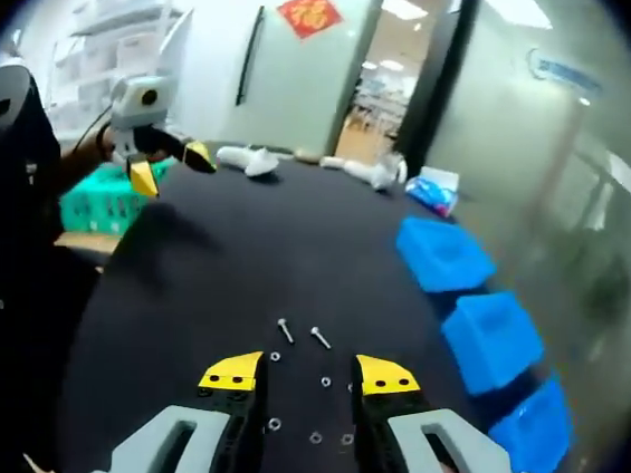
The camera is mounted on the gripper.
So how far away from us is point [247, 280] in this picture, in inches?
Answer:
9.7
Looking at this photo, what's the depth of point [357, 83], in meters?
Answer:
1.372
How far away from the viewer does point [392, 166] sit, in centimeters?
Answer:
61.8
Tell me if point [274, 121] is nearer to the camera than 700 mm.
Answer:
No.
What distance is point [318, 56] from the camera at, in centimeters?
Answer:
124.2
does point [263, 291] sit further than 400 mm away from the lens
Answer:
No.
